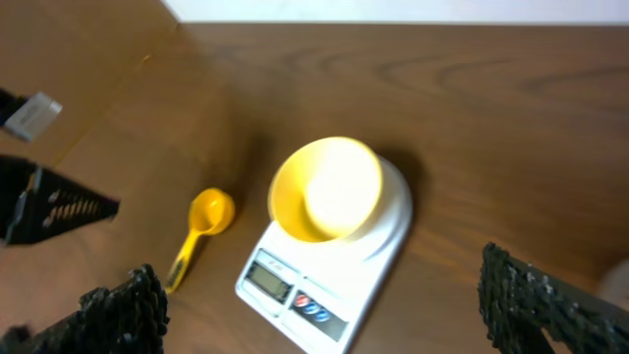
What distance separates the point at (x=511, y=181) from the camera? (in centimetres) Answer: Approx. 33.0 centimetres
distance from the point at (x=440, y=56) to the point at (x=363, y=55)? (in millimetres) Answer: Approx. 124 millimetres
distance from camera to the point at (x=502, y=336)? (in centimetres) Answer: Approx. 8.4 centimetres
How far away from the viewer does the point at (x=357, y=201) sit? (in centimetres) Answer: Approx. 34.2 centimetres
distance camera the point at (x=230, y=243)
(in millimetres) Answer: Approx. 444 millimetres
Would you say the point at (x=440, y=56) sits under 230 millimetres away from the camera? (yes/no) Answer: No
